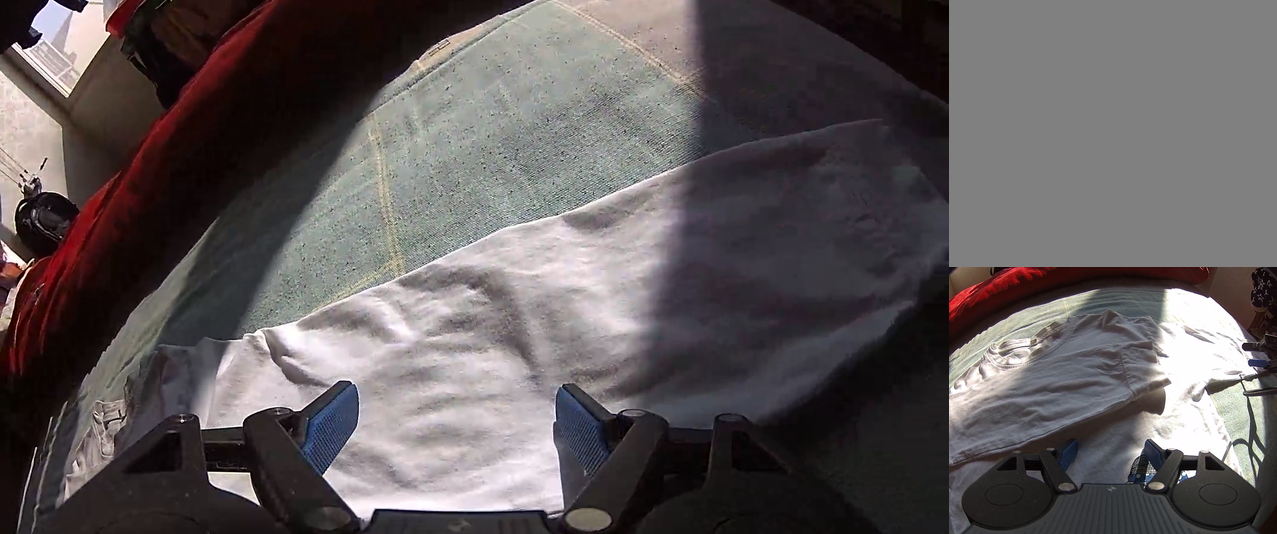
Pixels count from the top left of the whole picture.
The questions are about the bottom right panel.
Operator: Which sits closer to the camera, point (1206, 346) or point (1131, 379), in this frame? Answer in JSON.
Robot: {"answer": "point (1131, 379)"}
Operator: I need to know: is point (1049, 401) nearer the camera than point (1059, 310) is? Answer in JSON.
Robot: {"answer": true}
Operator: How much distance separates the camera from the white T-shirt at pixel (1064, 373) (cm)? Answer in JSON.
Robot: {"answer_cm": 19.2}
Operator: Roughly how far is point (989, 428) from the white T-shirt at pixel (1064, 373) in the actual scene (cm)? Answer in JSON.
Robot: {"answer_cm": 13.0}
Operator: Depth estimate for point (1228, 378), please. Use cm. Answer in JSON.
Robot: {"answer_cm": 20.3}
Operator: i need the depth for point (989, 428)
Use cm. Answer in JSON.
Robot: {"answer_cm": 15.6}
